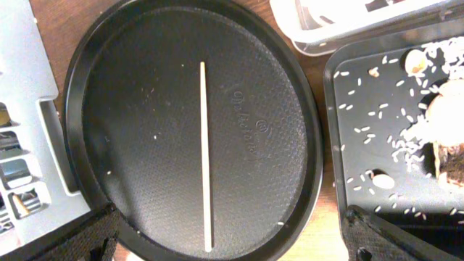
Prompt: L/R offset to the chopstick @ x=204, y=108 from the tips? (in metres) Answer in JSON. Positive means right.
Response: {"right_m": -0.03}

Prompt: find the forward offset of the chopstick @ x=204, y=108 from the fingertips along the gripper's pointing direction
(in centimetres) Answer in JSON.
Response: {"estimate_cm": 19}

